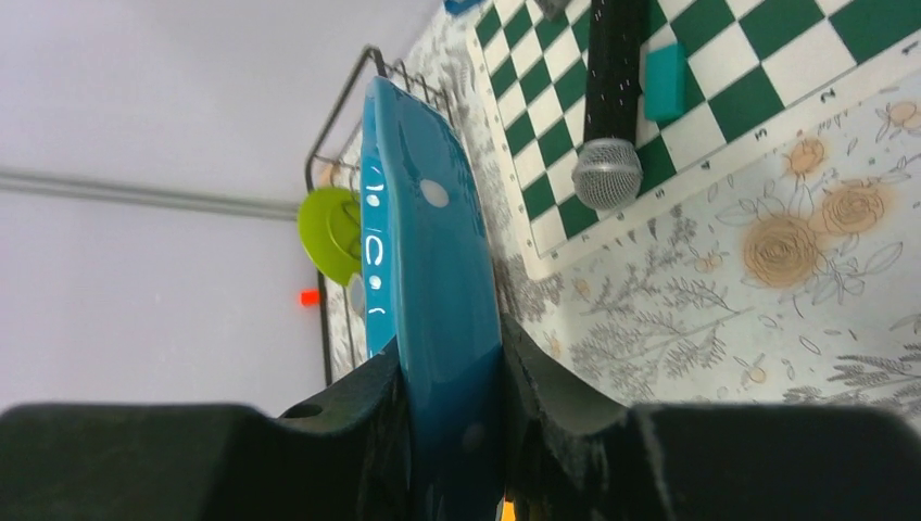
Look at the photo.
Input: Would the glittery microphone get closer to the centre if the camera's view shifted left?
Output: no
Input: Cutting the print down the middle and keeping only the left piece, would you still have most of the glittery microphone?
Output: no
